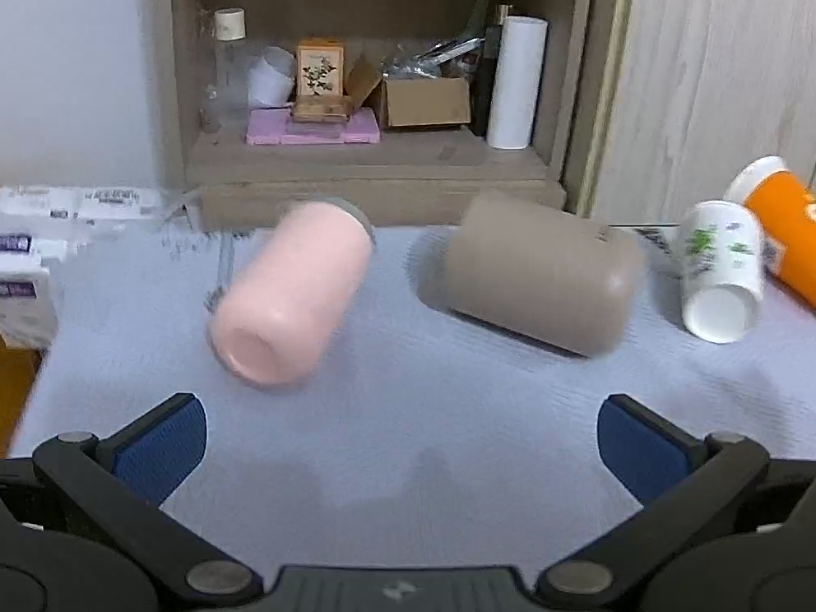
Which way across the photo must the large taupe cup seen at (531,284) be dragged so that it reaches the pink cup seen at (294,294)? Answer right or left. Left.
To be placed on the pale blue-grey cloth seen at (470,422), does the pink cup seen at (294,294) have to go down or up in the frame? Down.
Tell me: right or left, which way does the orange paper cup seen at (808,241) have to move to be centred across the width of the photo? Left.
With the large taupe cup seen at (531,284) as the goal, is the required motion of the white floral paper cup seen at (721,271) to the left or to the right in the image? Left.
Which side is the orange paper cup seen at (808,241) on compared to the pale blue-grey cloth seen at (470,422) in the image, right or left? Right.
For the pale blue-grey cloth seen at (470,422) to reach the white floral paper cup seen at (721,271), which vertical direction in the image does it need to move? Up.
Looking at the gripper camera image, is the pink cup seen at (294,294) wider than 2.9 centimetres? Yep.
